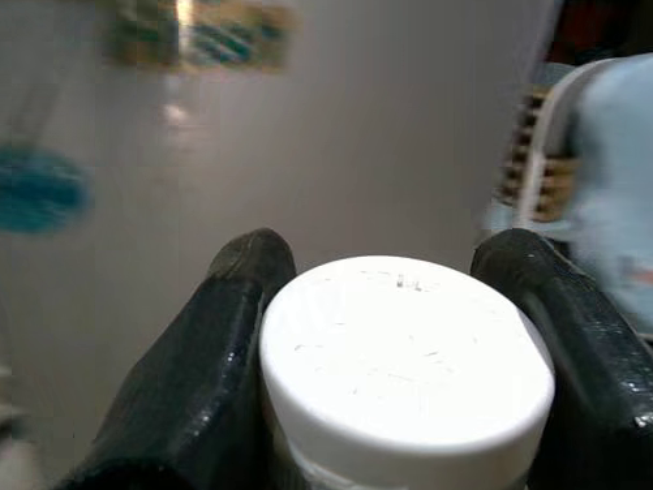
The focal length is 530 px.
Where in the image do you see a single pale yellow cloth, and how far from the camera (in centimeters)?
I don't see a single pale yellow cloth.

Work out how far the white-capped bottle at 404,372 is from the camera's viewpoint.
about 6.1 centimeters

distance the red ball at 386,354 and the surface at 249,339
The camera can't see the red ball from here.

